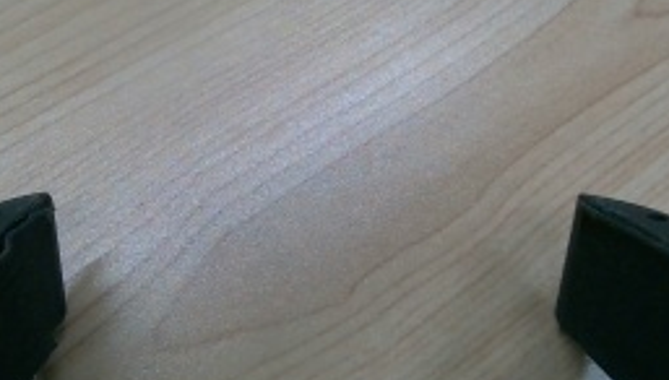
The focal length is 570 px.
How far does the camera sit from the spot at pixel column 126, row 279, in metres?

Roughly 0.098m.

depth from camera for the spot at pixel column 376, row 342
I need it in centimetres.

Roughly 10.0cm.

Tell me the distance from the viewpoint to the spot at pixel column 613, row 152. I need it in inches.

Roughly 4.9in.

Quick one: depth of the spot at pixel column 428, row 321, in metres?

Roughly 0.103m.

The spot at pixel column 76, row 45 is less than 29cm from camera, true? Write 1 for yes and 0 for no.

1

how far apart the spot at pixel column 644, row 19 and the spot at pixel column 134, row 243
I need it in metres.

Roughly 0.125m.

